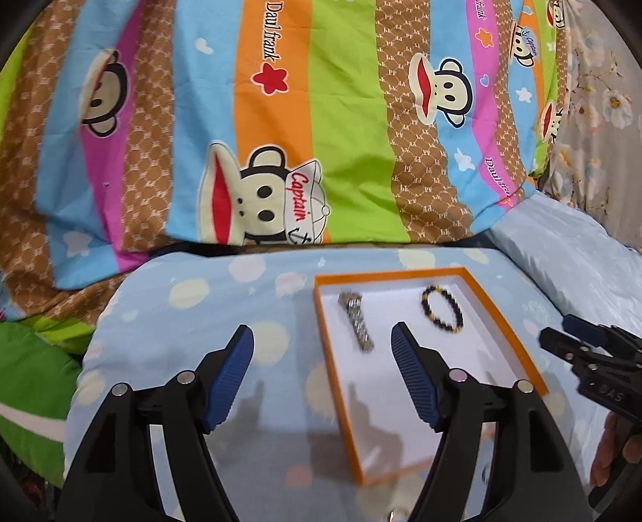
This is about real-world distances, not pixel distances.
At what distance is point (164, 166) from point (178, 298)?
9.69 inches

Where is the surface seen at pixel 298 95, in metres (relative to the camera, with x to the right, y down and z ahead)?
(-0.039, -0.282, 0.358)

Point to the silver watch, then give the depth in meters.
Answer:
(357, 324), 0.245 meters

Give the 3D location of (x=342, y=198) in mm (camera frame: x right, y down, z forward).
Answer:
(36, -107, 418)

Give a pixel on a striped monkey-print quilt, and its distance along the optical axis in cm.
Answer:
[304,119], 37.0 cm

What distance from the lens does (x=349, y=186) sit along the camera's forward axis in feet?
1.373

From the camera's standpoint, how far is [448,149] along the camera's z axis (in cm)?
45.5

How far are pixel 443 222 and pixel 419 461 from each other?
1.290ft

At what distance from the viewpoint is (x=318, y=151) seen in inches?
15.11

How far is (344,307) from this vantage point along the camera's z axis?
0.877 feet

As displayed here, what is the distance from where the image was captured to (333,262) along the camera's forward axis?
0.327 metres

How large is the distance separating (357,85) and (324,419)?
50.6 centimetres

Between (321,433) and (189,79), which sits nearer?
(321,433)

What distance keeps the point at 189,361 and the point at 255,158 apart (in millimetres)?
293

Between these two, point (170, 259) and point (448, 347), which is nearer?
point (448, 347)

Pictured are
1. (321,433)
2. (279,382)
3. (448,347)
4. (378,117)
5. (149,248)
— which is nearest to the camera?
(321,433)

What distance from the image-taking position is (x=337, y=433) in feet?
0.530

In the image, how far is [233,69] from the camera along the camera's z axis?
298 millimetres

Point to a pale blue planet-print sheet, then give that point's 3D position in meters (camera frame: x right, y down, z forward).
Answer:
(223, 305), at (-0.105, 0.048, 0.253)

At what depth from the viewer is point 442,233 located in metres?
0.436
